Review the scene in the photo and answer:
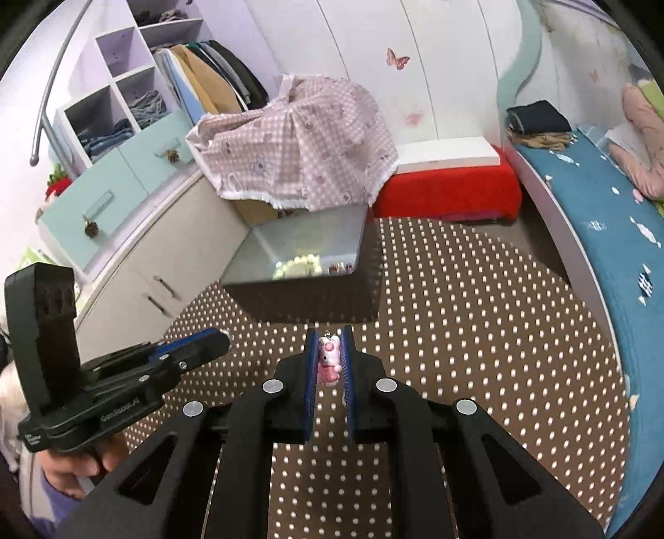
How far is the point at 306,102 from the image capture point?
0.690 metres

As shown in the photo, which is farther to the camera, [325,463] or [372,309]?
[372,309]

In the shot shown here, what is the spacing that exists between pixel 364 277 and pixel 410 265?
8.2 centimetres

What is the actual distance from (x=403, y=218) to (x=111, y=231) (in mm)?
877

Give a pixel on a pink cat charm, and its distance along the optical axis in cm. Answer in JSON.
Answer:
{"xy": [329, 360], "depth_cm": 12.5}

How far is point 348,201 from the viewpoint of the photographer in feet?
2.743

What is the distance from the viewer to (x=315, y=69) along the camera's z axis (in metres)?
1.060

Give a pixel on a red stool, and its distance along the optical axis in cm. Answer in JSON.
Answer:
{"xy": [448, 191], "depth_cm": 107.6}

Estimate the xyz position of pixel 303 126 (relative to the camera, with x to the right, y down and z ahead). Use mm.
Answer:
(-71, -446, 669)

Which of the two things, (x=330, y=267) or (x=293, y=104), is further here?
(x=293, y=104)

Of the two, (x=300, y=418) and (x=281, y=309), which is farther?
(x=281, y=309)

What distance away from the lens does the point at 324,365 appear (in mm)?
125

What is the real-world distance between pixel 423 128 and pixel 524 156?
0.592 meters

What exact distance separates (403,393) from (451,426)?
2.0 centimetres

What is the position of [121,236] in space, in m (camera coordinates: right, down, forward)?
(-0.707, -0.136, 0.666)

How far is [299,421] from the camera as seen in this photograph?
0.224ft

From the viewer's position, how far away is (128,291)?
606 millimetres

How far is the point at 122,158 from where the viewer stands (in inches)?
24.33

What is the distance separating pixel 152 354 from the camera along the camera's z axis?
0.532 ft
